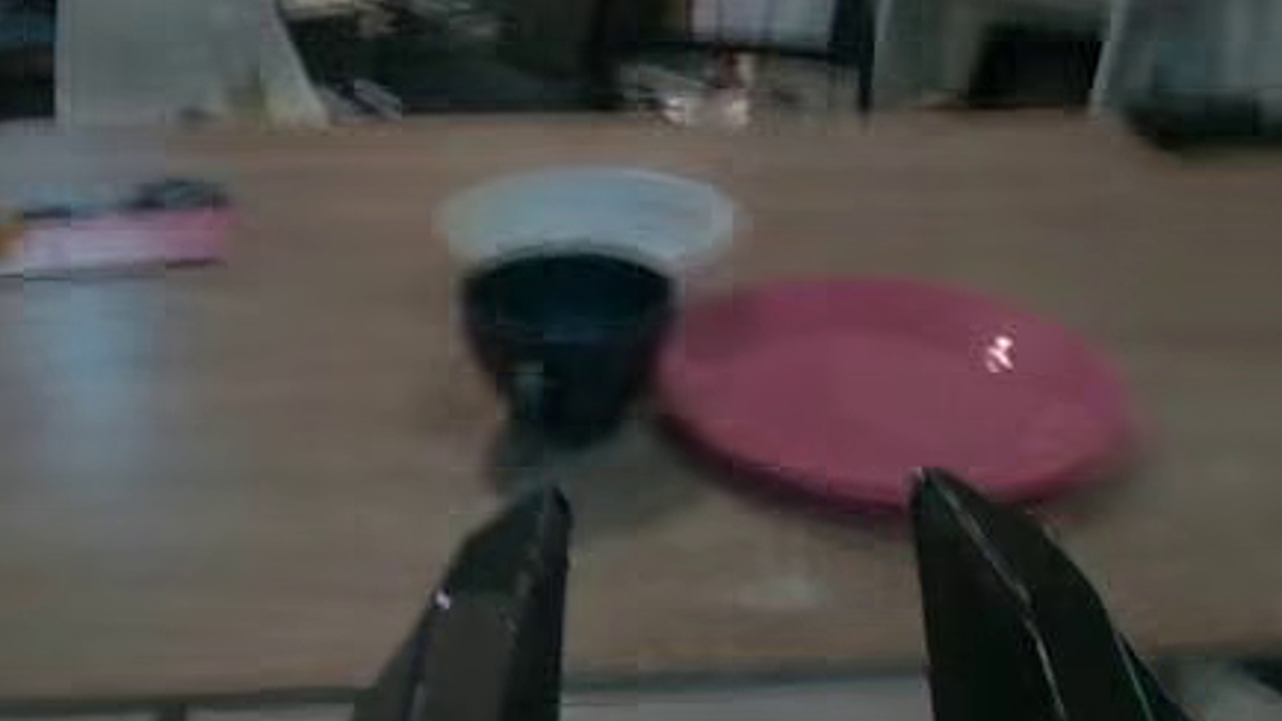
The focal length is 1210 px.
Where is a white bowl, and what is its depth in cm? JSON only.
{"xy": [669, 223], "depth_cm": 62.9}
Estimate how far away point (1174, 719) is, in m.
0.075
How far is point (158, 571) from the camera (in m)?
0.422
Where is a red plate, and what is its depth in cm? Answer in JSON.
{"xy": [831, 388], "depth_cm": 53.5}
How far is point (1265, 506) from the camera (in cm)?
45.9
